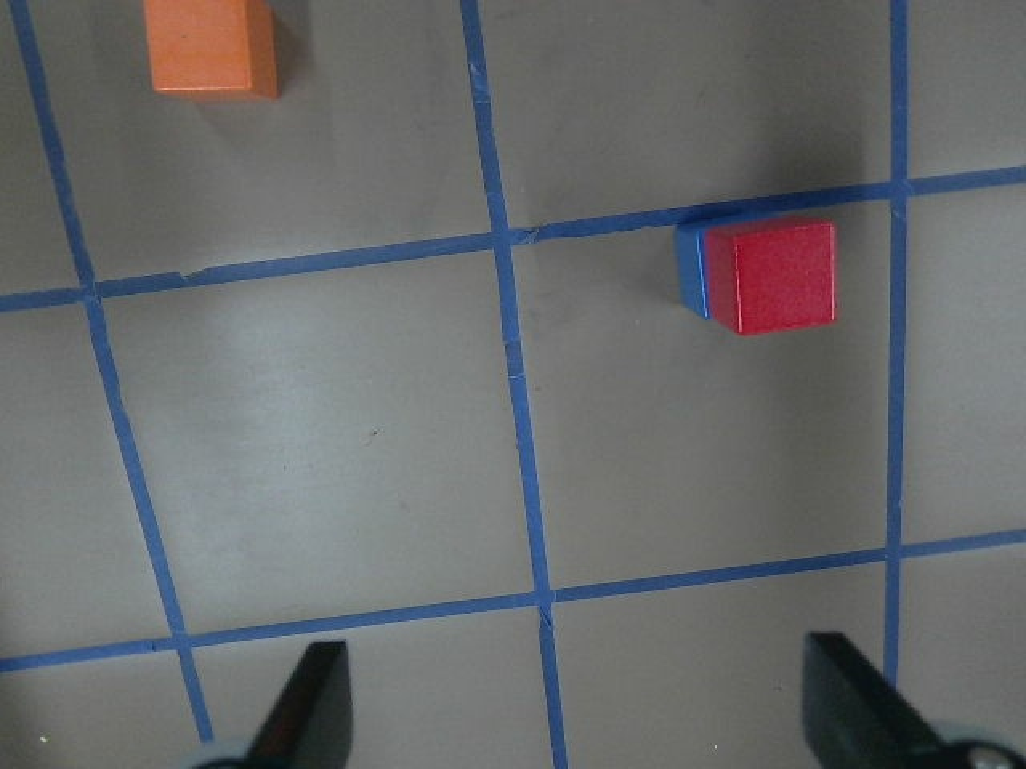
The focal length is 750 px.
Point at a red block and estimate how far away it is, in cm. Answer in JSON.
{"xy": [771, 271], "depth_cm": 35.3}
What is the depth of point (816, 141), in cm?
43.4
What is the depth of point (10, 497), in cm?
47.4
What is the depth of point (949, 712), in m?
0.541
